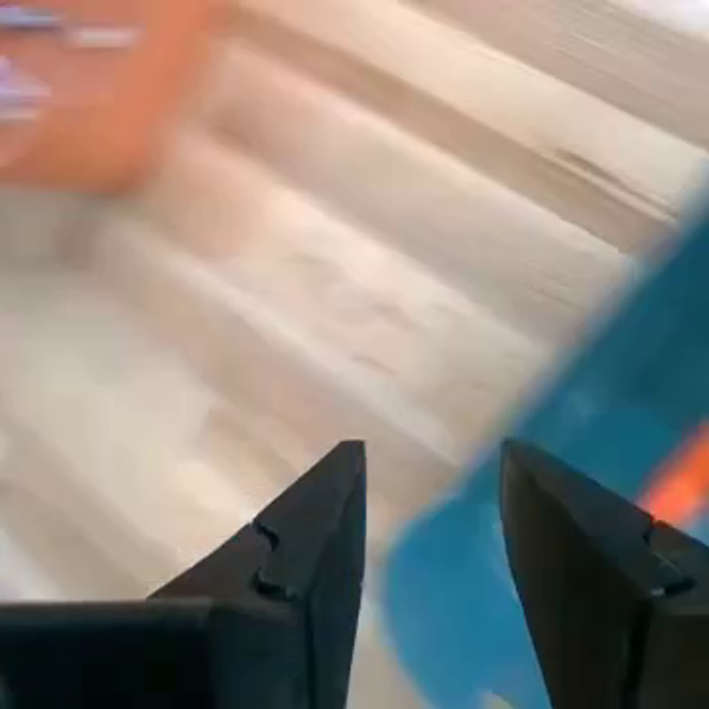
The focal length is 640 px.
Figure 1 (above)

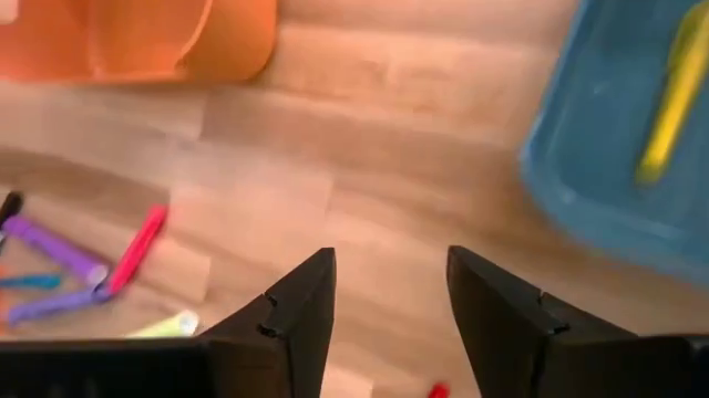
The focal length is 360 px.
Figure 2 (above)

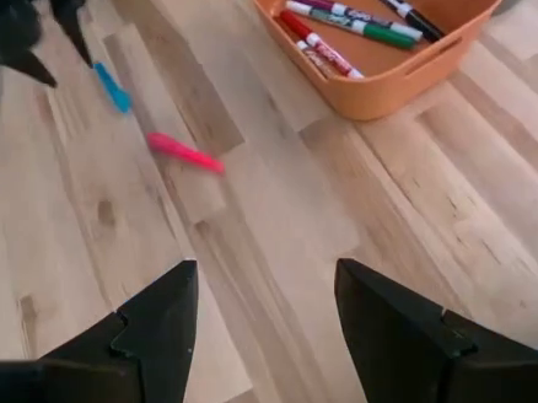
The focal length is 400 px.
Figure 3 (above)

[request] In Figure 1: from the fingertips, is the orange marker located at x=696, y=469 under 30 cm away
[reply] yes
